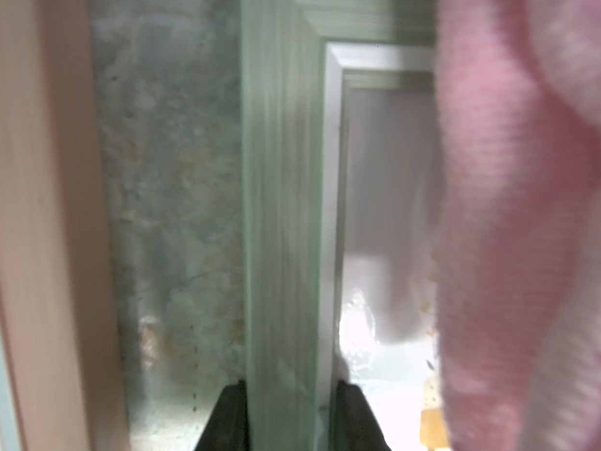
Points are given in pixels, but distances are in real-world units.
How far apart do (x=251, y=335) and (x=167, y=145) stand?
4.8 cm

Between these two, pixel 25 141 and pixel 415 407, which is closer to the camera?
pixel 25 141

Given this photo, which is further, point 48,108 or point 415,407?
point 415,407

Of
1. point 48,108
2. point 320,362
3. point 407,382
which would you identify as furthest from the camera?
point 407,382

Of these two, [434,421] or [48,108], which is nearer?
[48,108]

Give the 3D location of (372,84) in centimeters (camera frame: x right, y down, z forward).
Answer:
(1.7, -3.1, 7.7)

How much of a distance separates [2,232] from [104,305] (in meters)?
0.027

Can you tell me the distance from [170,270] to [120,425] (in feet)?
0.141

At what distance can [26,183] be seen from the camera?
6.1cm

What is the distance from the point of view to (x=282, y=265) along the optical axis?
0.245 feet

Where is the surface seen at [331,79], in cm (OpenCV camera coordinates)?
(0.6, -2.9, 7.0)

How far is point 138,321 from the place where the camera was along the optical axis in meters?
0.089

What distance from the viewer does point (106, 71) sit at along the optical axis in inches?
2.93

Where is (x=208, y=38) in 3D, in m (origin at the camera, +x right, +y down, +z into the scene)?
(-0.022, -0.042, 0.076)

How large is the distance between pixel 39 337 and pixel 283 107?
0.070 metres

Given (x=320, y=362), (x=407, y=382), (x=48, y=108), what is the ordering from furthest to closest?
(x=407, y=382) > (x=320, y=362) > (x=48, y=108)

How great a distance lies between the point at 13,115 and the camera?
0.190 feet

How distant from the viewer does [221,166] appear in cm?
8.4

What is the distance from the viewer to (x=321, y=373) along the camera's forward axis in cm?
8.1

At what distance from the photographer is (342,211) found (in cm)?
8.3

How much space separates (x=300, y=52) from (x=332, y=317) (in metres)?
0.057

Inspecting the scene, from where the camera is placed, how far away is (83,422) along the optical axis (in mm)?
75
